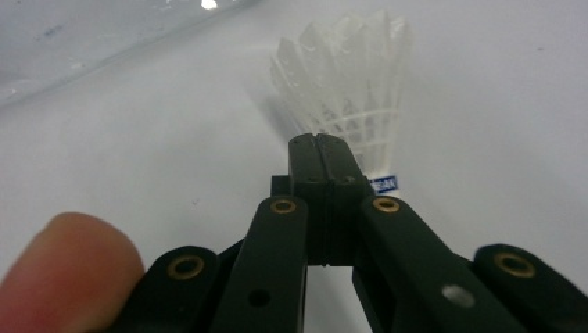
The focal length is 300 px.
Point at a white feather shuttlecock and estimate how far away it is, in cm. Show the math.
Location: (350, 83)
Endpoints: (274, 85), (400, 101)
Span in pixels = √((400 − 274)² + (101 − 85)²) = 127 px
Physical span ≈ 6.4 cm
Depth = focal length × physical span / span in pixels = 300 × 6.4 / 127 = 15.1 cm
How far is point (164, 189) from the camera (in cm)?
14.5
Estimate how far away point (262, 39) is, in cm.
17.1
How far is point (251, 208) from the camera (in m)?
0.140
